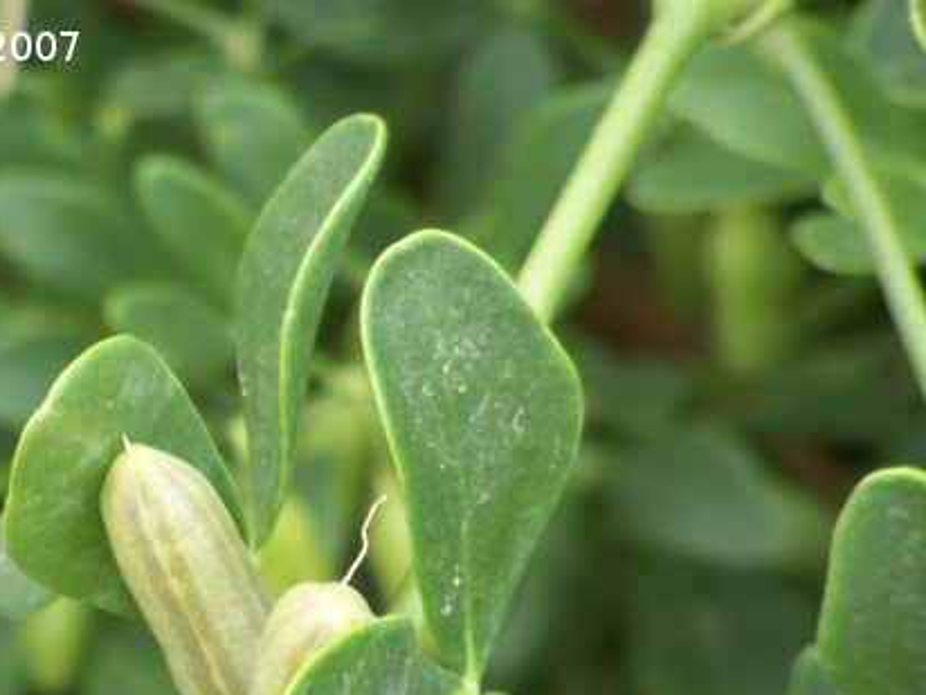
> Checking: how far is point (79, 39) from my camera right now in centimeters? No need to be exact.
33
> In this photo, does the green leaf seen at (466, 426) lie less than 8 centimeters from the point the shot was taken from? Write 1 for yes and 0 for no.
0
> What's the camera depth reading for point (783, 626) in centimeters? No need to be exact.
32
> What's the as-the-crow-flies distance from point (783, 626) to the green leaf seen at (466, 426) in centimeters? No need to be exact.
13
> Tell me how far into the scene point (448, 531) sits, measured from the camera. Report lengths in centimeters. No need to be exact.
20
